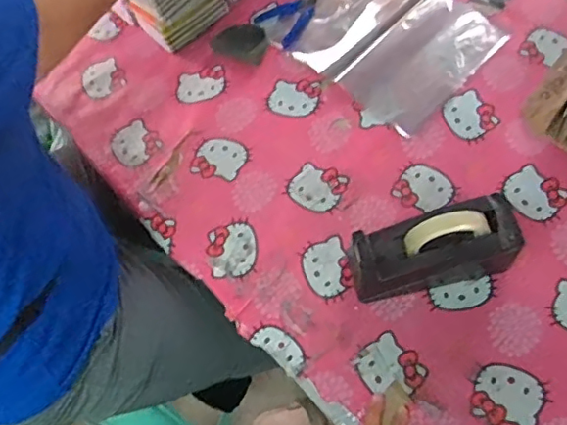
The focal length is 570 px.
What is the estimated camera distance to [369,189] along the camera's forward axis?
0.836m

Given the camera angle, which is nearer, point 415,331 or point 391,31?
point 415,331

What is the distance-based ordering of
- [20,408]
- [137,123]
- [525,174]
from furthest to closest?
[137,123]
[525,174]
[20,408]

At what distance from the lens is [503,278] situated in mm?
757

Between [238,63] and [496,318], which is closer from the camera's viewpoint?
[496,318]

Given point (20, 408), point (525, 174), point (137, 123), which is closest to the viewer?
point (20, 408)

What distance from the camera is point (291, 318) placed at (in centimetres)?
76.1

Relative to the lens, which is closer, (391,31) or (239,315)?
(239,315)

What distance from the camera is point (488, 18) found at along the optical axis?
95.5 centimetres

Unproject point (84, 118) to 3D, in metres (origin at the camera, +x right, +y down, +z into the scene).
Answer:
(-0.336, -0.160, 0.971)

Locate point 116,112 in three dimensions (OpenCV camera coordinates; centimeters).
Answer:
(-28.3, -17.0, 96.7)

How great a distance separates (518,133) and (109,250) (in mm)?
633

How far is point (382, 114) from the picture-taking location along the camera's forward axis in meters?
0.895

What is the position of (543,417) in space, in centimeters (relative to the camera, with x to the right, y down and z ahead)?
(31.5, 24.9, 67.9)

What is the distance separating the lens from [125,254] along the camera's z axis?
0.873 meters

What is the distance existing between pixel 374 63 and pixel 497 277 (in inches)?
16.21

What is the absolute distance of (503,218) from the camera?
697 millimetres

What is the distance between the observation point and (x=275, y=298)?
775mm

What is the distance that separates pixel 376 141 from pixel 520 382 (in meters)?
0.396

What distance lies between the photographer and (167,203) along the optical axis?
865 mm

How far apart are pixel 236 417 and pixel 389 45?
102.0cm

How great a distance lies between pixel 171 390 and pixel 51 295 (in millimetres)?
246

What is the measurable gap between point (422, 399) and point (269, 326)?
0.216 metres
